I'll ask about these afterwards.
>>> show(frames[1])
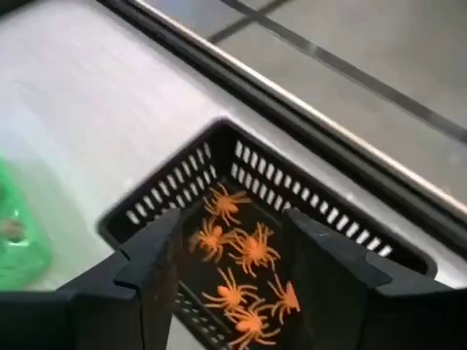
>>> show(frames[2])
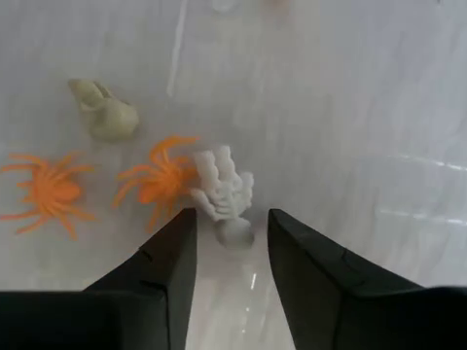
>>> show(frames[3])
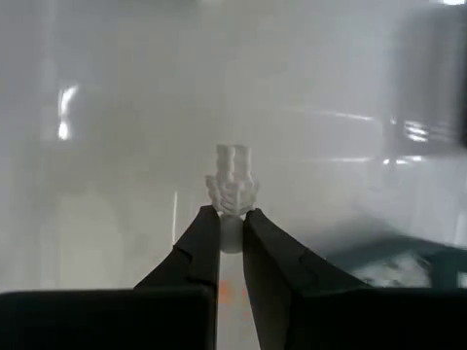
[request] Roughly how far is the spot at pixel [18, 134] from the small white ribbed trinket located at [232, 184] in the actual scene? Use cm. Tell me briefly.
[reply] 14.5 cm
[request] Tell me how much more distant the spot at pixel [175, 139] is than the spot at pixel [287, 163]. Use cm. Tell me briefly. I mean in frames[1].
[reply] I'd say 7.4 cm.
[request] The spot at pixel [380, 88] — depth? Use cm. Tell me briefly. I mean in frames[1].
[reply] Looks like 104.8 cm.
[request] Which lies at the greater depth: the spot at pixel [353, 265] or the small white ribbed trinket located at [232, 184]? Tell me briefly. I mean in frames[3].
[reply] I'd go with the spot at pixel [353, 265].
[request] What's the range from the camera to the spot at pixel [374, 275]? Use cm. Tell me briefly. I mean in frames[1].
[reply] It's 6.7 cm away.
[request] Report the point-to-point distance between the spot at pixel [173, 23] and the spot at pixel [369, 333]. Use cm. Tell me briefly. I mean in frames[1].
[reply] Just about 36.5 cm.
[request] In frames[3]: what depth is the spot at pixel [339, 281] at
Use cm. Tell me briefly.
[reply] I'd estimate 6.4 cm.
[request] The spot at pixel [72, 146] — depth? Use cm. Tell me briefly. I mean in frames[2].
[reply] About 10.9 cm.
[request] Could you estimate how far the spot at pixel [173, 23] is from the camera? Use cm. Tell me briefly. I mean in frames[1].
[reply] It's roughly 35.3 cm from the lens.
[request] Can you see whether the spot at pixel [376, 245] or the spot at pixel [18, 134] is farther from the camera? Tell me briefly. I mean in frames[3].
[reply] The spot at pixel [376, 245], I'd say.
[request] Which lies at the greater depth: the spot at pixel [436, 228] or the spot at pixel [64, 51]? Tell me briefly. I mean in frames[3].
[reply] The spot at pixel [436, 228].
